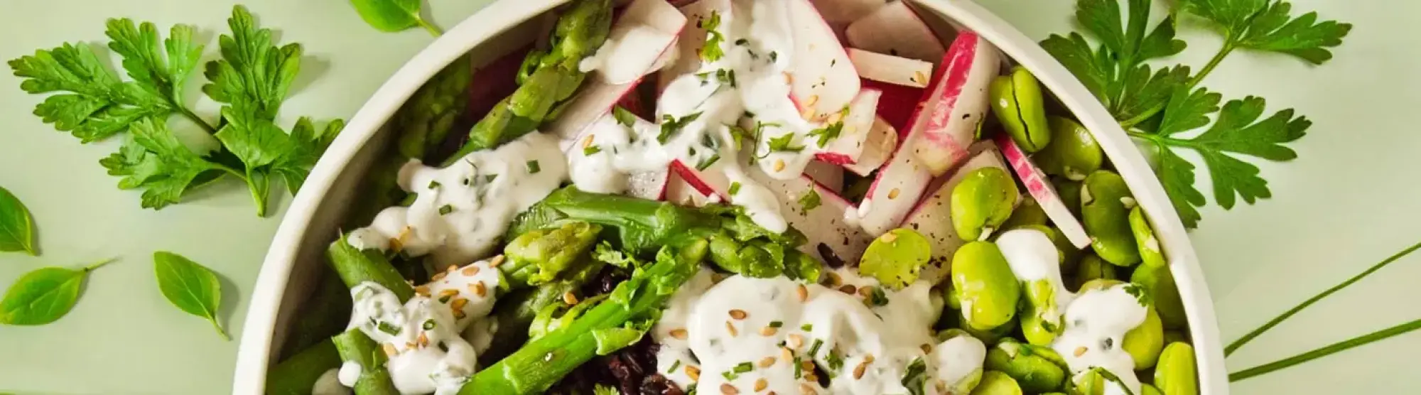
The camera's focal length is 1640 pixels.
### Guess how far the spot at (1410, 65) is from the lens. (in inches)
15.9 in

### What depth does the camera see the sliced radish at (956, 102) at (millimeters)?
356 mm

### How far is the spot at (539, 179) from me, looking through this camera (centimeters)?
35.7 cm

